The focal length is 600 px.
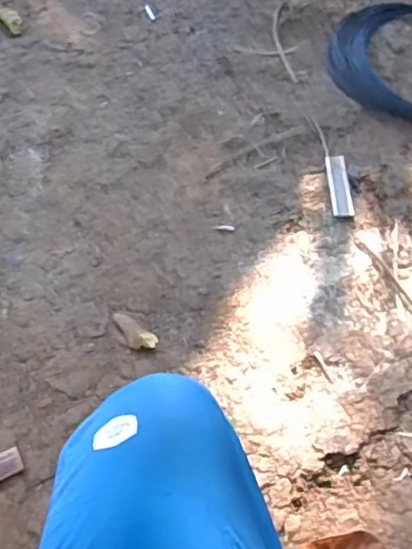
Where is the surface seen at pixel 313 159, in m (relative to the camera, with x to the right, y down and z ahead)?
(0.195, -0.211, 1.106)

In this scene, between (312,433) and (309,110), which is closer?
(312,433)

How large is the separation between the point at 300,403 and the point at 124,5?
2.946ft

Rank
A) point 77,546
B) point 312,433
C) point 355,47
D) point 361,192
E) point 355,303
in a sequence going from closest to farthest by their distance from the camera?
point 77,546 → point 312,433 → point 355,303 → point 361,192 → point 355,47

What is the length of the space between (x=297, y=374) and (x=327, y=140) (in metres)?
0.47

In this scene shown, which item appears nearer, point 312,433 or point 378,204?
point 312,433

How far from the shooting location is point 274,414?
34.86 inches

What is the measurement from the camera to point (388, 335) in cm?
94.8

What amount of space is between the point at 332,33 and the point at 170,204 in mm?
550

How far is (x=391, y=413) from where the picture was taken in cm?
90.2

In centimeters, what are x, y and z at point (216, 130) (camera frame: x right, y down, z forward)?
(1.9, -27.3, 112.0)

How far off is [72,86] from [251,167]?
1.282ft

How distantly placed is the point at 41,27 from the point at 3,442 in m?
0.84

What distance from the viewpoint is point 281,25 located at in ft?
4.11

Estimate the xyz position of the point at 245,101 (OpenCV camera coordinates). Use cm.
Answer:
(7.5, -33.7, 115.2)

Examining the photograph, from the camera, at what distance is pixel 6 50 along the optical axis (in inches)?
46.21

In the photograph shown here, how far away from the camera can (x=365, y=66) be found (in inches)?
46.66

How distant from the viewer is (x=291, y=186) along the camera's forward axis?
107.3 cm

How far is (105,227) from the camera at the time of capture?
1011 millimetres

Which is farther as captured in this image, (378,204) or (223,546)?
(378,204)

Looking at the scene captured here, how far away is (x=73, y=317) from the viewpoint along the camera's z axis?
0.93 metres

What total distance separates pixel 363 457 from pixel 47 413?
45.6 centimetres

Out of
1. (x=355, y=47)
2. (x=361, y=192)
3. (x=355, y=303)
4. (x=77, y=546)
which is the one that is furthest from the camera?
(x=355, y=47)
